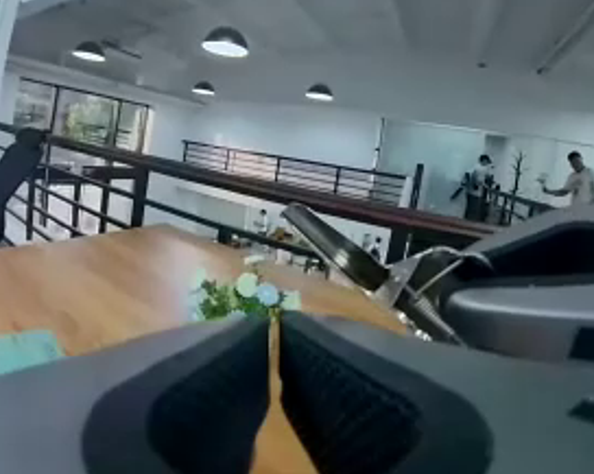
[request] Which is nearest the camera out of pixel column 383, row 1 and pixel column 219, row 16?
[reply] Pixel column 383, row 1.
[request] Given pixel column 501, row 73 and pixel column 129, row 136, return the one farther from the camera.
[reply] Pixel column 129, row 136.
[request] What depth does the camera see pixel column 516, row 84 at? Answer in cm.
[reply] 396 cm.
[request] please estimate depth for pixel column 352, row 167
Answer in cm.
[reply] 486 cm.
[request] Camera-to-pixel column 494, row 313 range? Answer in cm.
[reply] 13 cm.
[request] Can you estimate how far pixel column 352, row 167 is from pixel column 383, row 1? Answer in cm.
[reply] 240 cm.
